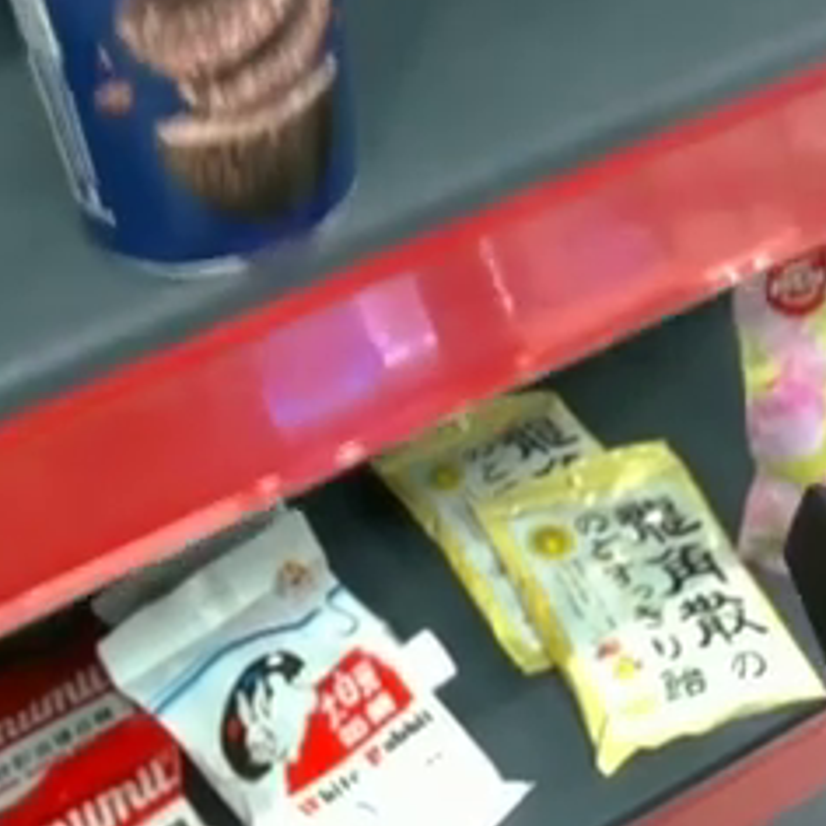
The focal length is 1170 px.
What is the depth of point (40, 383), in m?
0.242
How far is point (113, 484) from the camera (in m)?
0.245
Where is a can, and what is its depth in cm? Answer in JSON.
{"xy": [180, 12], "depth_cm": 20.9}
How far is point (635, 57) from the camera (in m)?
0.279
